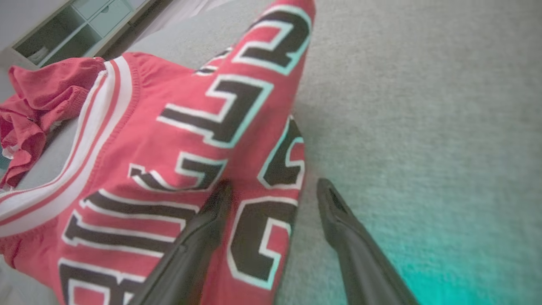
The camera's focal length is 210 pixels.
Query: Which object lies further away from the lens, the surface at x=133, y=283 or the surface at x=155, y=24?
Result: surface at x=155, y=24
Query: distance camera the surface at x=210, y=220
Report lengths in millimeters.
Result: 80
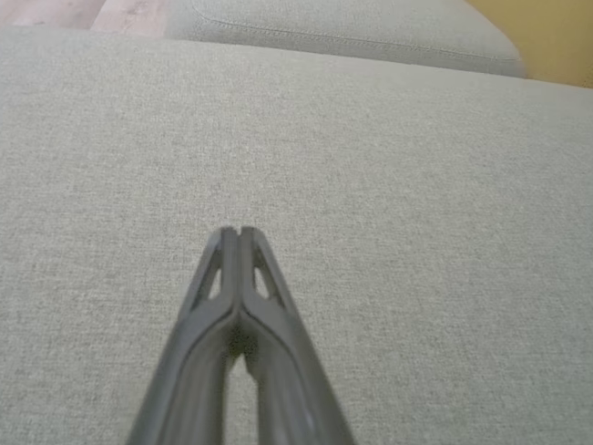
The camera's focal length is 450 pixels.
Query: Which object lies further away from the lens, the surface at x=346, y=129 or the surface at x=440, y=377?
Result: surface at x=346, y=129
Query: distance camera the surface at x=365, y=305
Report lengths in millimeters.
Result: 225
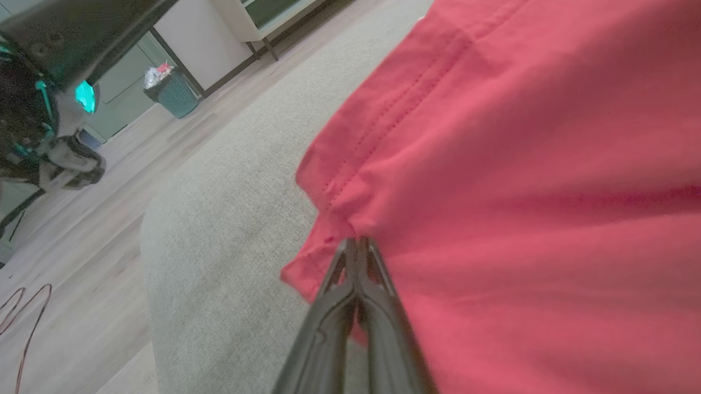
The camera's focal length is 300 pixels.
Query: Which object lies further away from the lens, the surface at x=330, y=103 or the surface at x=212, y=61?
Result: surface at x=212, y=61
Query: distance camera the surface at x=192, y=93
Report lengths in millimeters.
Result: 1982
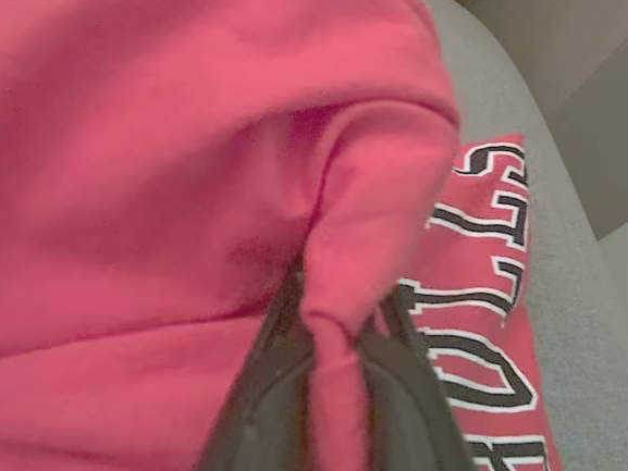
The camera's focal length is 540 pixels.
Query: Which object lies further away from the lens, the surface at x=453, y=20 or the surface at x=495, y=264?
Result: surface at x=453, y=20
Query: distance camera the surface at x=620, y=234
Report lengths in millimeters.
Result: 622
